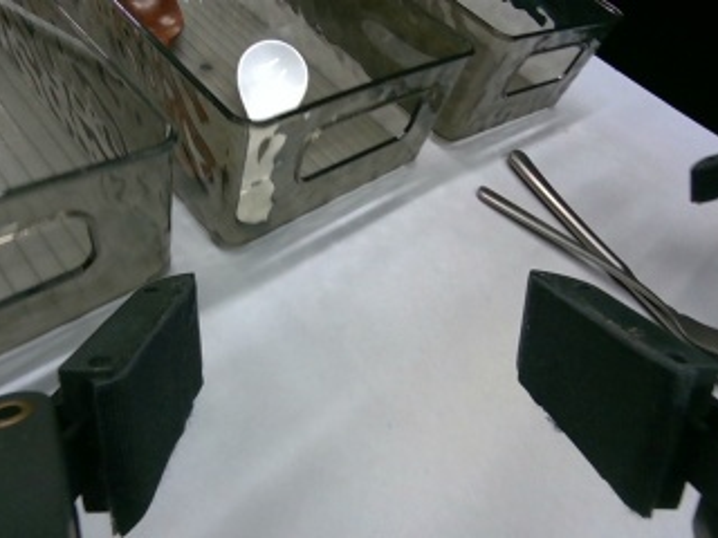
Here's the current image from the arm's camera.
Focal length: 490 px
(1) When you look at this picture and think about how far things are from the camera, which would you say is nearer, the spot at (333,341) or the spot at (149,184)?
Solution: the spot at (149,184)
